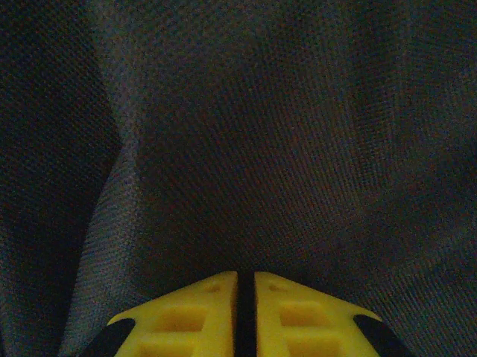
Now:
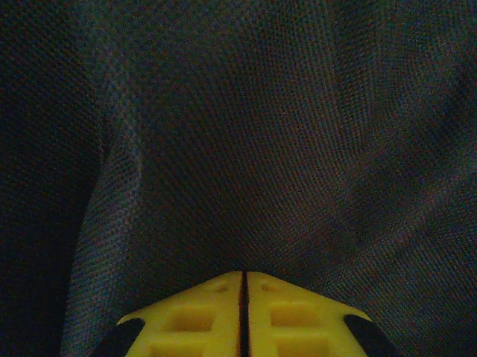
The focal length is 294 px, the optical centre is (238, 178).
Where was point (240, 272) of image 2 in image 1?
on the gripper
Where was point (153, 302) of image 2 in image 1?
on the gripper
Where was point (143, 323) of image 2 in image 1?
on the gripper
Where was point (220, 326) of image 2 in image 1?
on the gripper
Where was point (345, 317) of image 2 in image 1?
on the gripper
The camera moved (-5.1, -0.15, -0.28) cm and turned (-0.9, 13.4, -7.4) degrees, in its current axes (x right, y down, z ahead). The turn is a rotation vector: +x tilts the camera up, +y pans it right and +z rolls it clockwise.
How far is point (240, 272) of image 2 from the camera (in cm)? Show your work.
Match in image 1: it moves with the camera, so can't triangulate
Depth ≈ 8.7 cm
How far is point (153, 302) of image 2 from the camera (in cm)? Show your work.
Match in image 1: it moves with the camera, so can't triangulate
Depth ≈ 8.4 cm
